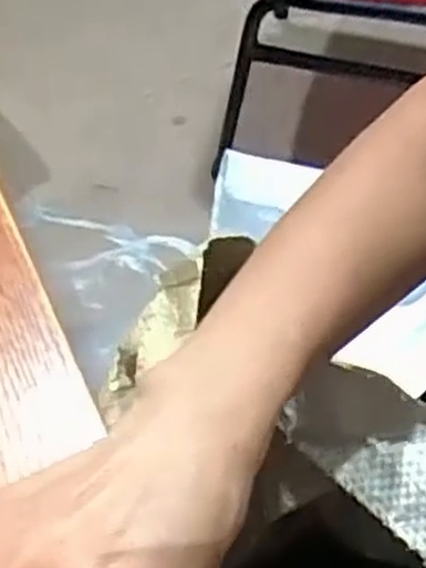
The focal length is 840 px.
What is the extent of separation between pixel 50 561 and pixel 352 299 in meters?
0.161

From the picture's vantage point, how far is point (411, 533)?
34.8 cm

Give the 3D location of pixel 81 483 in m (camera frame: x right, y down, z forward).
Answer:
(-0.040, 0.060, 0.250)

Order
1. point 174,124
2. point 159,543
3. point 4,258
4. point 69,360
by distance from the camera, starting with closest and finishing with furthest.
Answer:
point 159,543, point 69,360, point 4,258, point 174,124

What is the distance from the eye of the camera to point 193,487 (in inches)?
9.88

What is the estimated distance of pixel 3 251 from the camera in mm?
385

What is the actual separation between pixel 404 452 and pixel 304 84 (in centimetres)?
107.4

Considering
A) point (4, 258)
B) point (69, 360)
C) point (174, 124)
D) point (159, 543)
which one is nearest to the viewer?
point (159, 543)

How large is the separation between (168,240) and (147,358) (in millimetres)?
550

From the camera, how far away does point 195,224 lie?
1.265 metres

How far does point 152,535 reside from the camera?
0.233m

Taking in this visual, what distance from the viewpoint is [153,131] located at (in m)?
1.375

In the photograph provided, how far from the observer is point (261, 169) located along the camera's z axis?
1.058m

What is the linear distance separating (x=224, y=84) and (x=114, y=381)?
1.101 m

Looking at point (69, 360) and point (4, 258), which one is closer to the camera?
point (69, 360)

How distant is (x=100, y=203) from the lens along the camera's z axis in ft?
4.165

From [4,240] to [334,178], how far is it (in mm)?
150

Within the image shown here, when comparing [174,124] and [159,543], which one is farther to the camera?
[174,124]

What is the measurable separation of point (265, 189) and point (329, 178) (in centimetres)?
70.7

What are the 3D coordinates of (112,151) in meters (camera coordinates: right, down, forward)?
(-0.152, -0.199, 1.329)

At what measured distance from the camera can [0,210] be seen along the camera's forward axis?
39.9cm

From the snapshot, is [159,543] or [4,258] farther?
[4,258]

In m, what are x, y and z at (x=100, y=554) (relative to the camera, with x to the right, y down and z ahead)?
(-0.031, 0.074, 0.224)
